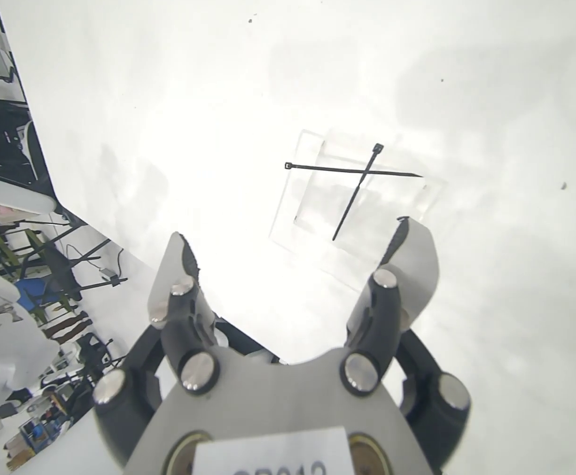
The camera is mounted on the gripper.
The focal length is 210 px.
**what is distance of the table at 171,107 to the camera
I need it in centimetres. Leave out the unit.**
24.1

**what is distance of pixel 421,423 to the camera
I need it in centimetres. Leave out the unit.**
6.9

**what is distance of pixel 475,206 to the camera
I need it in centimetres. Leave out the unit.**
13.5

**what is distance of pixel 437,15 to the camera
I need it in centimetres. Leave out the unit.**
10.9

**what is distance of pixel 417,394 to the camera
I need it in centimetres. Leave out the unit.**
7.7

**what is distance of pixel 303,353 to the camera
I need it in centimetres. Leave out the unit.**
27.5

